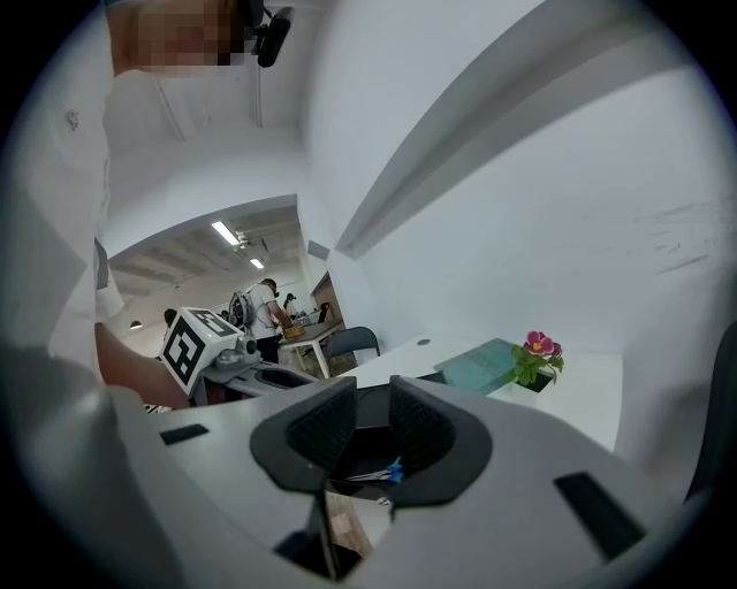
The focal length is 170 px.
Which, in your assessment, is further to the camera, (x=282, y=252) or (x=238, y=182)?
(x=282, y=252)

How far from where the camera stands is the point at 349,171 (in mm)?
764

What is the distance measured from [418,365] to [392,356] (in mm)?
171

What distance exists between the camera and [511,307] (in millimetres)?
450

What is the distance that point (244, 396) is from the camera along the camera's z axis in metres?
0.127

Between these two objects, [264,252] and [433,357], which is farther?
[264,252]

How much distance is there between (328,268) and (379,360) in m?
1.127

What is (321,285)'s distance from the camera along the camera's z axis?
3346 millimetres

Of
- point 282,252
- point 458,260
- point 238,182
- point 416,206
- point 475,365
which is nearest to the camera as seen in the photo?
point 475,365

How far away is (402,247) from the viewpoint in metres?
0.851

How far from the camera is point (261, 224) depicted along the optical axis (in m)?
2.768

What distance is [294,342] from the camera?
1.756 metres

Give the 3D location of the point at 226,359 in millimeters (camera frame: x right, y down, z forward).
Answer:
(-146, 68, 140)

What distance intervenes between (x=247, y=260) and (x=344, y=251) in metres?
4.137

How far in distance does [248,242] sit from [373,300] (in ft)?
9.826

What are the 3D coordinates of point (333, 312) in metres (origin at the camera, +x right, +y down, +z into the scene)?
(-0.719, 0.389, 3.300)

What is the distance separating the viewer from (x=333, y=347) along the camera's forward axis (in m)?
1.318
